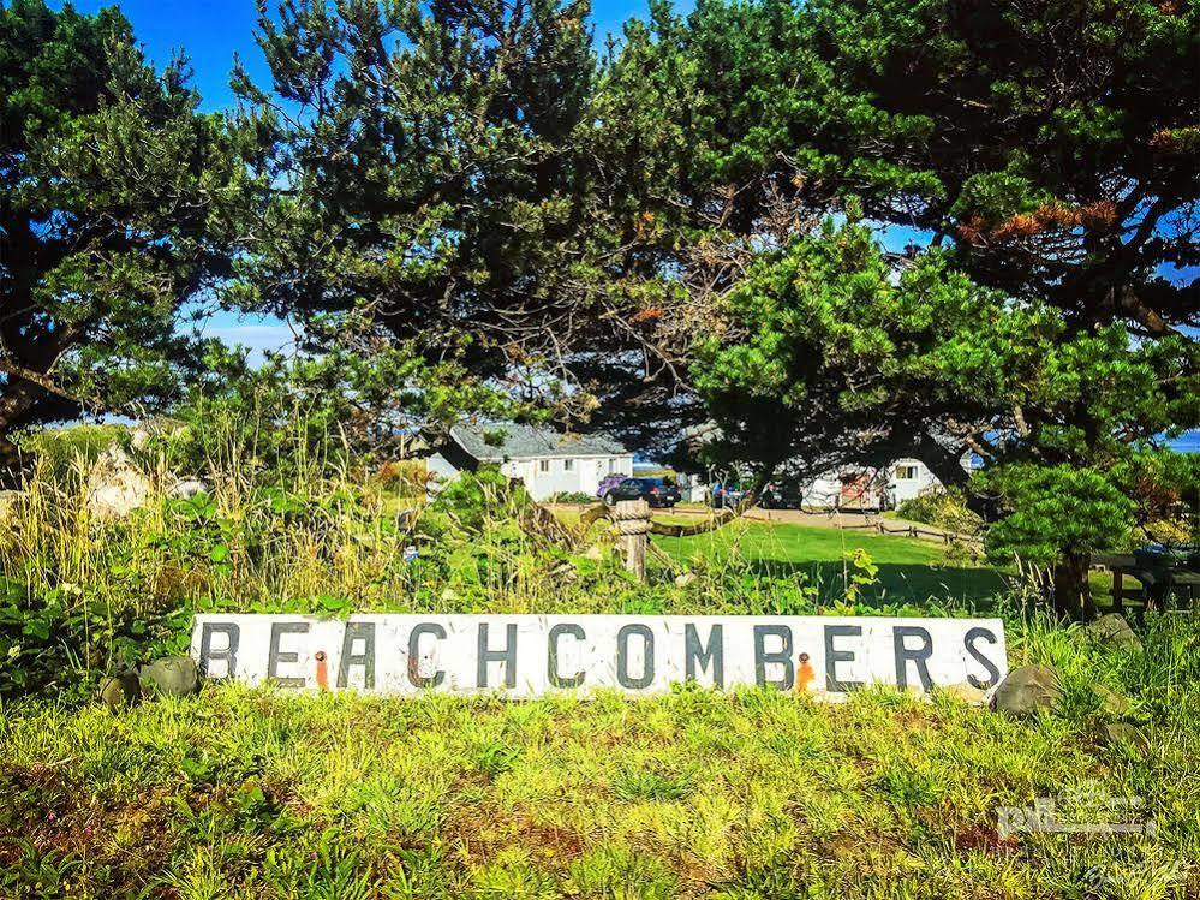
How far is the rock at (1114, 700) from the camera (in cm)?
473.0
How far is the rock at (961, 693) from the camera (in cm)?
520.7
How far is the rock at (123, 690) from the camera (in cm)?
500.0
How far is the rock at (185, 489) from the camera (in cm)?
772.3
